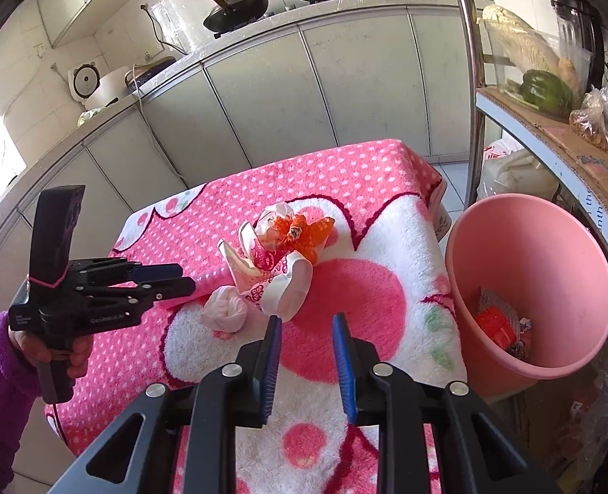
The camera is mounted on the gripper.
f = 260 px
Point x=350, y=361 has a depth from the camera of 8.3 cm.
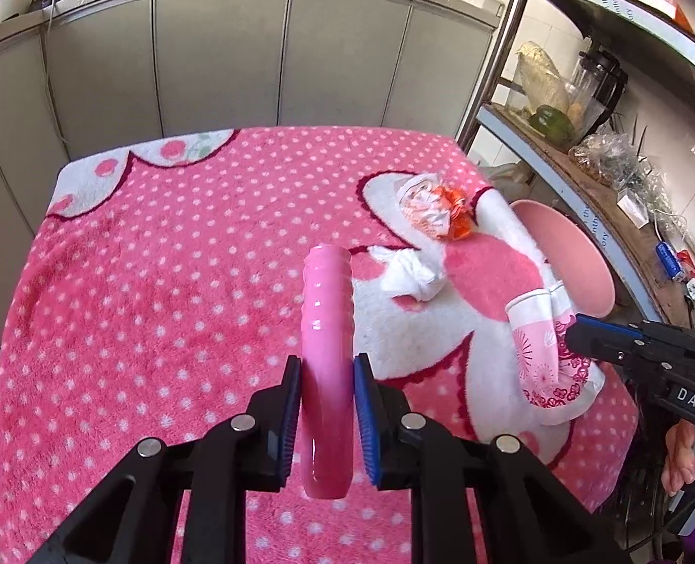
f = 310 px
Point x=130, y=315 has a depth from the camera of 17.2 cm.
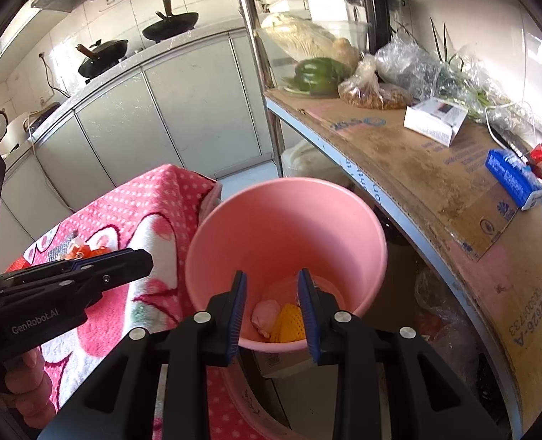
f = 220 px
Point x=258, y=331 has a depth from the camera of 35.1 cm.
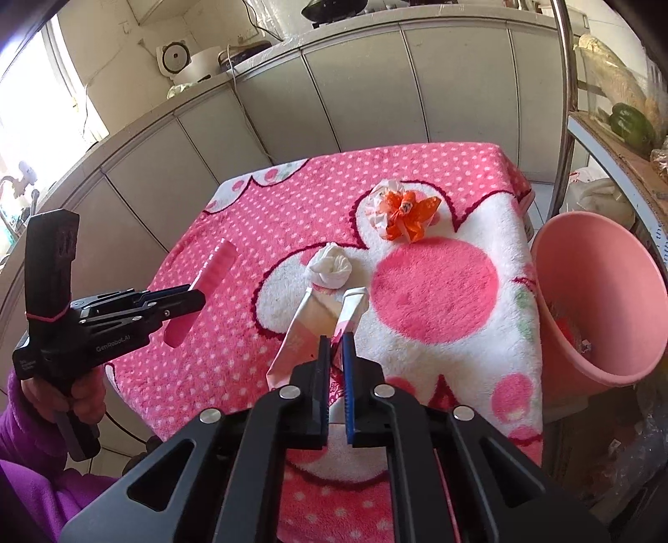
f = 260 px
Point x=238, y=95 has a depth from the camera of 89.9 cm.
